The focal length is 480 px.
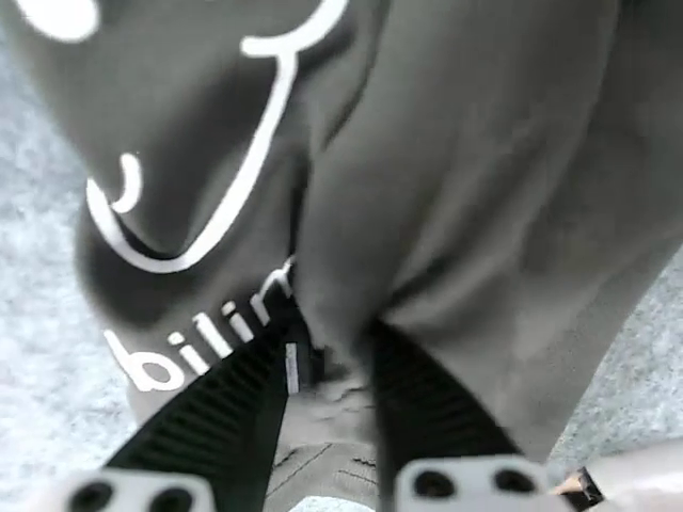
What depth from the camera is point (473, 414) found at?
93 millimetres

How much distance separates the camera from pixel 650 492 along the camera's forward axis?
0.184 metres

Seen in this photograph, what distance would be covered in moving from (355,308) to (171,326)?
0.047m

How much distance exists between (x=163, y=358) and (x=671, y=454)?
0.191 meters

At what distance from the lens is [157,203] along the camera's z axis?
0.347ft

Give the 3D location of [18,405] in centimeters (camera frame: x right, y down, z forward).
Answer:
(-8.9, 4.5, 14.0)

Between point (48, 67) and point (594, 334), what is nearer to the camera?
point (48, 67)

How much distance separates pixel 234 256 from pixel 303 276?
0.060ft

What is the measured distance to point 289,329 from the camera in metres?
0.129

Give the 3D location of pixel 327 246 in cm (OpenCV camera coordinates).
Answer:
(0.0, -0.1, 11.8)

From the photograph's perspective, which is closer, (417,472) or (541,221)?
(417,472)

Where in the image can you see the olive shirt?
(448, 192)

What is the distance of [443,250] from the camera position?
0.124 metres

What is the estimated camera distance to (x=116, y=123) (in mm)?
96

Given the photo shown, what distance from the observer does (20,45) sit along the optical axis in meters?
0.089

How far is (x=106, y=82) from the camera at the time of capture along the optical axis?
0.092m

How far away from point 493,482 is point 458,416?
0.018 m

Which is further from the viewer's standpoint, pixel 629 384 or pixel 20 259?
pixel 629 384
